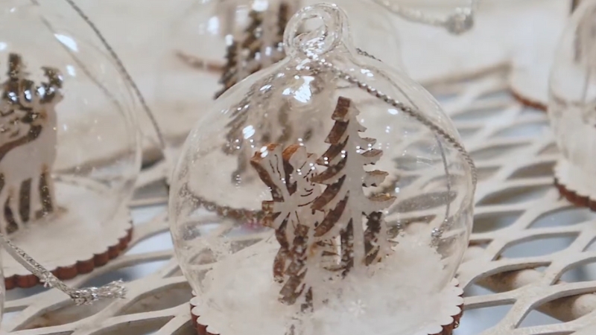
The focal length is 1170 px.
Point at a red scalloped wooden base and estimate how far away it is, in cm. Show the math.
Pixel: (73, 268)
Edges: (6, 289), (131, 238)
Size in pixels = √((131 − 6)² + (289 − 238)²) = 135 px
Physical size ≈ 3.8 cm
Distance from the camera = focal length × physical size / size in pixels = 1170 × 3.8 / 135 = 32.9 cm
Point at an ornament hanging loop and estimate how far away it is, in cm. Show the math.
Pixel: (318, 34)
Edges: (284, 45), (346, 17)
Size in pixels = √((346 − 284)² + (45 − 17)²) = 68 px
Physical size ≈ 1.7 cm
Distance from the camera = focal length × physical size / size in pixels = 1170 × 1.7 / 68 = 29.2 cm
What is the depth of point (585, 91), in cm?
39.4
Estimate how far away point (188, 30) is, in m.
0.424
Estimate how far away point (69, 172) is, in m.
0.359
